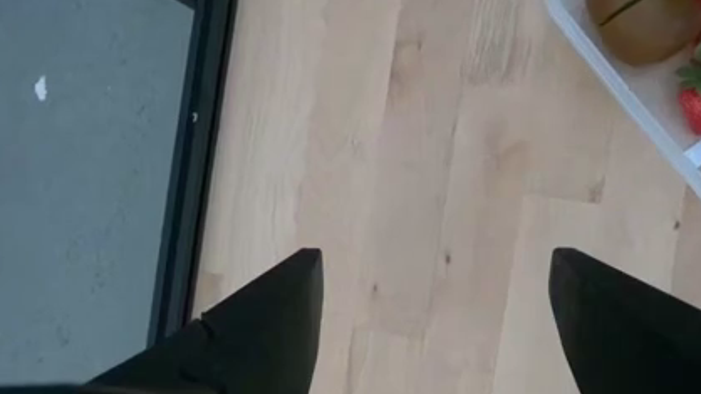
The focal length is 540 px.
Is the surface at (237, 71) or the surface at (42, 327) the nearer one?
The surface at (237, 71).
Is the surface at (146, 156) or the surface at (185, 284) the nearer one?
The surface at (185, 284).
Is the surface at (165, 67) or the surface at (628, 64) the nearer one?
The surface at (628, 64).
what depth is the surface at (7, 69) at
~1.40 m.
Distance between the surface at (42, 327) and the surface at (146, 156) please
~0.51 m.
distance from the surface at (7, 69) to the surface at (185, 284)?
~1.32 m.
